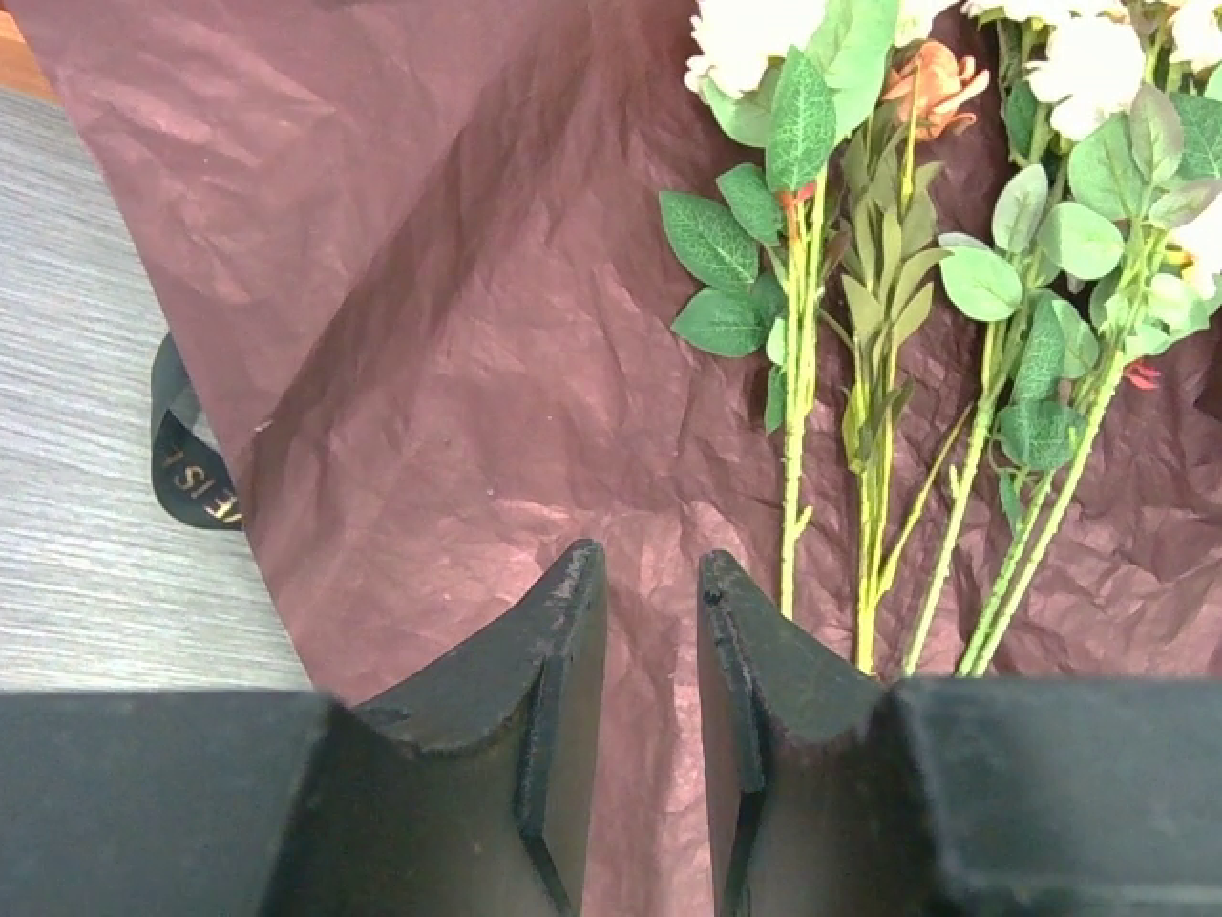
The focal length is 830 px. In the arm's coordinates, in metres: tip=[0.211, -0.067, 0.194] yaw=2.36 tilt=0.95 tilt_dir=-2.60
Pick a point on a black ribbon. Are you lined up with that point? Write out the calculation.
Black ribbon: pixel (191, 476)
Spot straight below the gripper: (509, 529)
Offset right in the picture ≈ -0.105 m
Offset up in the picture ≈ 0.019 m
Picture right, in the arm's axes = (cos(yaw), sin(yaw)) = (cos(2.36), sin(2.36)) = (-0.710, 0.704)
Picture up, in the arm's axes = (-sin(yaw), cos(yaw)) = (-0.704, -0.710)
Move = offset right * picture right + offset up * picture up = -0.105 * (-0.710, 0.704) + 0.019 * (-0.704, -0.710) = (0.061, -0.087) m
Target = tip + move = (0.211, -0.067) + (0.061, -0.087) = (0.272, -0.154) m
Distance to move = sqrt(0.061^2 + (-0.087)^2) = 0.106 m
Lined up (within 0.02 m)? 0.106 >= 0.02, so no
